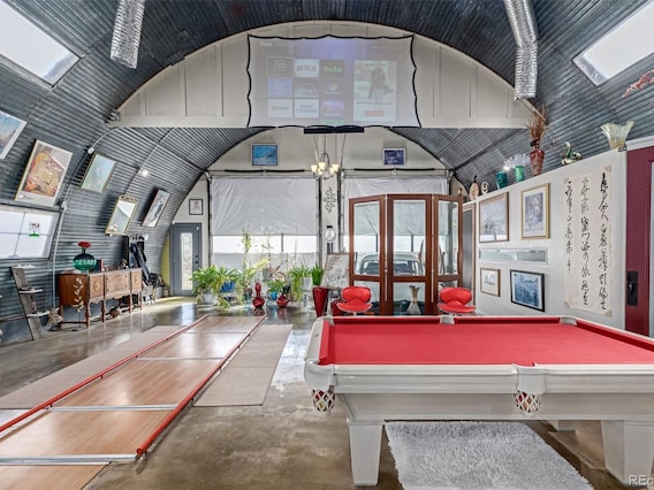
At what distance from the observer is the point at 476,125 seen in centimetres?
599

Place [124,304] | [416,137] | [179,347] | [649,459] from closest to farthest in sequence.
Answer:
1. [649,459]
2. [179,347]
3. [124,304]
4. [416,137]

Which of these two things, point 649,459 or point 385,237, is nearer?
point 649,459

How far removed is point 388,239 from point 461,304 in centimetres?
157

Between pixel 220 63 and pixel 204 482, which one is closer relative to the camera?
pixel 204 482

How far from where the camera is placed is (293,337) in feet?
18.2

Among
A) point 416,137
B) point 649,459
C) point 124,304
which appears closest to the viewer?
point 649,459

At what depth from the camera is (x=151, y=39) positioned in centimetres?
528

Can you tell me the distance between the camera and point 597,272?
3.92 m

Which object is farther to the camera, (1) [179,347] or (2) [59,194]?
(2) [59,194]

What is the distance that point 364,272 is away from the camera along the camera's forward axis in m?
6.14

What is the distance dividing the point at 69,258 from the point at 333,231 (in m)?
5.91

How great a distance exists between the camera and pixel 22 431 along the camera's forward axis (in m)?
2.79

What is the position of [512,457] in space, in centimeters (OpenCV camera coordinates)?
(123, 140, 233)

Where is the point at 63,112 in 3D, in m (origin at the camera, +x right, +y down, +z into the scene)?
(-3.68, -1.86, 5.10)

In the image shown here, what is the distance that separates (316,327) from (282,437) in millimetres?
879

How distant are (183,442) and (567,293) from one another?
452 centimetres

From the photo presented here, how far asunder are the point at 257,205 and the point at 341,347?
26.8 ft

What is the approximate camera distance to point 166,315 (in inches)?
294

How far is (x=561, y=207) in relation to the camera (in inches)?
179

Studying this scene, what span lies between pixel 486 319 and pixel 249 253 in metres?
7.94

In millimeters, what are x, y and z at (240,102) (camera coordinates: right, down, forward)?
(-1423, -2337, 5925)

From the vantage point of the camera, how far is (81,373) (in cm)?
405
